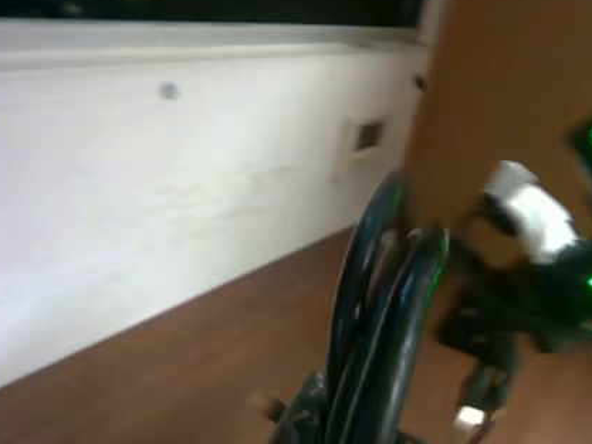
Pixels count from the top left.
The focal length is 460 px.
What depth does the camera see the spot at column 440, row 13 at?
34.9 in.
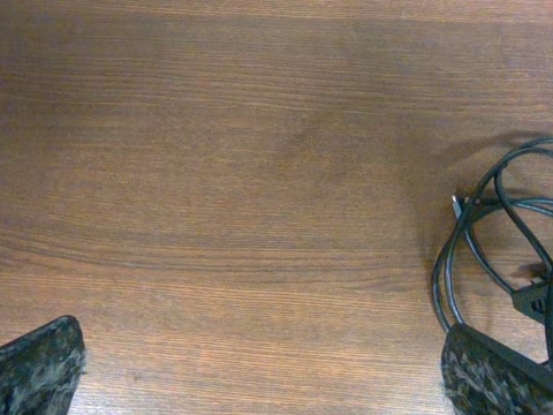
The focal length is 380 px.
What depth does the camera see the spot at column 430, row 315 at?
13.2 in.
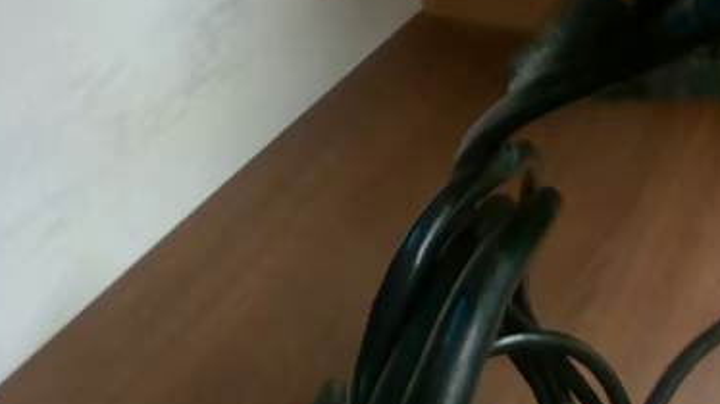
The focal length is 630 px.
What depth does the camera see the spot at column 85, row 16 at?
20.9 in.
